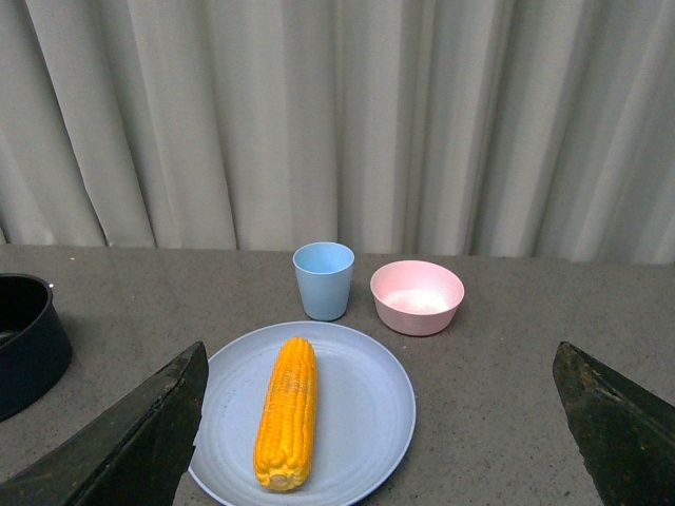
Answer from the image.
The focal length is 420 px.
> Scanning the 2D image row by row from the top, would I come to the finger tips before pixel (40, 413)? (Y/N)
Y.
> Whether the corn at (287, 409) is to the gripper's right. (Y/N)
N.
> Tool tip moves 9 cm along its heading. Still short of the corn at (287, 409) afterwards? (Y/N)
Y.
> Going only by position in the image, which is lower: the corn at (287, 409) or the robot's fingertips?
The corn at (287, 409).
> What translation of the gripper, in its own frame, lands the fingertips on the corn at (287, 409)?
Left: 5.3 cm / down: 22.9 cm / forward: 17.6 cm.
